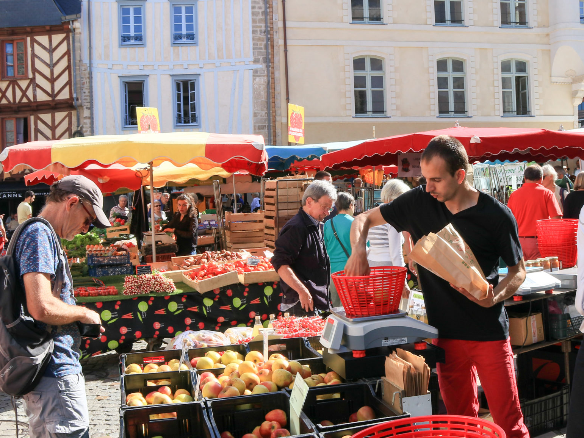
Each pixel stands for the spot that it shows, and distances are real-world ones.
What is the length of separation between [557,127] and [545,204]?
17648 millimetres

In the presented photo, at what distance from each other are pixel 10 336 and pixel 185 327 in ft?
15.6

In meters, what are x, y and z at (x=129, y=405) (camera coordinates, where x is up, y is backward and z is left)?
(-0.91, -3.33, 0.79)

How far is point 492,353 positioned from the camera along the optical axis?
10.6 ft

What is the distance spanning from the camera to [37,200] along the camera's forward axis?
24.6 m

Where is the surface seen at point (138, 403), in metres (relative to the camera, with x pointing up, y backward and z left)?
(-0.91, -3.35, 0.75)

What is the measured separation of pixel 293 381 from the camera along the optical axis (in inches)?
137

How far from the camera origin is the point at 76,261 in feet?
29.4

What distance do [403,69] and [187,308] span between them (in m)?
17.6

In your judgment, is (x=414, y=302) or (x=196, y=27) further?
(x=196, y=27)

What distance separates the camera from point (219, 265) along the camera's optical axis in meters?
8.21

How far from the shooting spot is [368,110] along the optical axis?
2324 cm

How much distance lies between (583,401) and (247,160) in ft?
20.0

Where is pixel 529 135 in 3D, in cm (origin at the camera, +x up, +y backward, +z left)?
(109, -881, -311)

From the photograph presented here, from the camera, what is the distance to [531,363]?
5.16m

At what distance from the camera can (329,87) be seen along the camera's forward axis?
2293cm

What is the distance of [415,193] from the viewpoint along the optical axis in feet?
11.3

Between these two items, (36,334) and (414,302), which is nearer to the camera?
(36,334)

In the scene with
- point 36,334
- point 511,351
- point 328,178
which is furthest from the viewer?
point 328,178

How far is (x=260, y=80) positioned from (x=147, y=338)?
1669 cm

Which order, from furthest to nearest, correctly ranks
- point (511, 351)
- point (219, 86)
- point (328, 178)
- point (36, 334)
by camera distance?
point (219, 86)
point (328, 178)
point (511, 351)
point (36, 334)

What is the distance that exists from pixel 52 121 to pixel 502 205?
22912 mm

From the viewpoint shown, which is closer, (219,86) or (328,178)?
(328,178)
